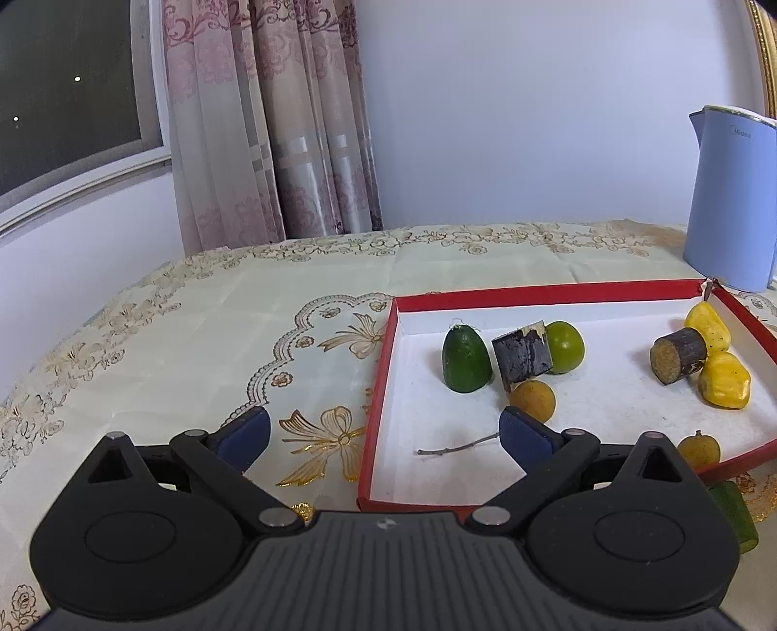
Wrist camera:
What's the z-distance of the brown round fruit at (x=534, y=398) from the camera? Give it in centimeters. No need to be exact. I'd estimate 19 cm.
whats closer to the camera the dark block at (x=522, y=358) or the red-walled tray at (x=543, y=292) That would be the dark block.
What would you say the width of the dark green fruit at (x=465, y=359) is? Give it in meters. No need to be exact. About 0.03 m across.
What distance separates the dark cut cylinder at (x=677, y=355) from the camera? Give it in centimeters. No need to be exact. Somewhere near 19 cm.
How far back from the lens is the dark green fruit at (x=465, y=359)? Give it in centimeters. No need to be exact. Roughly 22 cm.
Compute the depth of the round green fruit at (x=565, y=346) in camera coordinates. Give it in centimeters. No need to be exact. Maybe 22 cm.
